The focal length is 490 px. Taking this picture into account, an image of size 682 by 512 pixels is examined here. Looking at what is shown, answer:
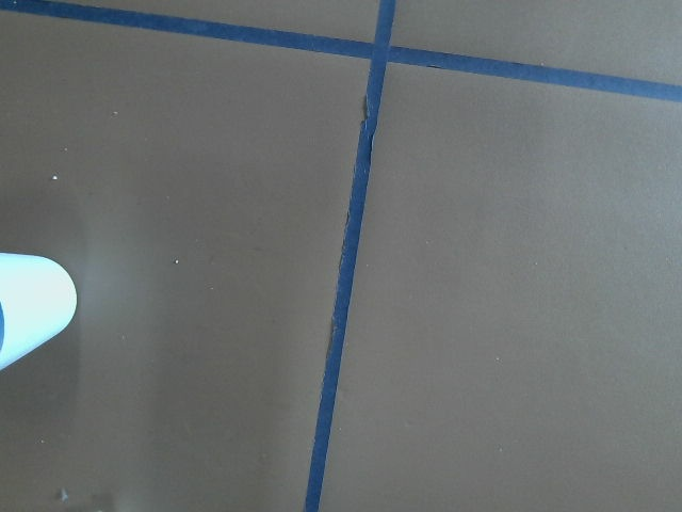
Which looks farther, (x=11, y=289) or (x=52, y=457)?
(x=52, y=457)

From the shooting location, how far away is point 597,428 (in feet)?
1.10

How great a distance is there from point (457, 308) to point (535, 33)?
18.5 centimetres

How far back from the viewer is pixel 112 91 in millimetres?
328

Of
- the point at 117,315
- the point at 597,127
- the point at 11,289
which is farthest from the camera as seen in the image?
the point at 117,315

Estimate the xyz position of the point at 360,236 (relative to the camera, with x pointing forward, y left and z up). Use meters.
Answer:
(0.330, -0.012, 0.012)

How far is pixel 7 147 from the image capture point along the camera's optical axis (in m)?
0.33

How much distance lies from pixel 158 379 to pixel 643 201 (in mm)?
348

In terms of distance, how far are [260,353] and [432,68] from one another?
0.22 m

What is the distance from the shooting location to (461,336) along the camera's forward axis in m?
0.33

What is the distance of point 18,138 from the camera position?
333 mm

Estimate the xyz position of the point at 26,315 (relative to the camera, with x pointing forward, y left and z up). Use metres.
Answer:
(0.273, 0.176, -0.034)

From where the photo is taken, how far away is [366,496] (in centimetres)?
34.4

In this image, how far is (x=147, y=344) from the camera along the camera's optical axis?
34.1 centimetres

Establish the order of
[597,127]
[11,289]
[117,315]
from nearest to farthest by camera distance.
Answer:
[11,289]
[597,127]
[117,315]

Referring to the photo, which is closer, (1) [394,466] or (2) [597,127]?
(2) [597,127]

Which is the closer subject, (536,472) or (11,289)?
(11,289)

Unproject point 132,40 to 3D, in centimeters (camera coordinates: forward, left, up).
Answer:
(32.5, 13.9, 14.2)

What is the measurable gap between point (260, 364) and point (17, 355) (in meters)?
0.14

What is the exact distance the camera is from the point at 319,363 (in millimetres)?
338

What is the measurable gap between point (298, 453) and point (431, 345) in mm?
119

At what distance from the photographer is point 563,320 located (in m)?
0.33

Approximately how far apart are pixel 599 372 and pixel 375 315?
6.13 inches
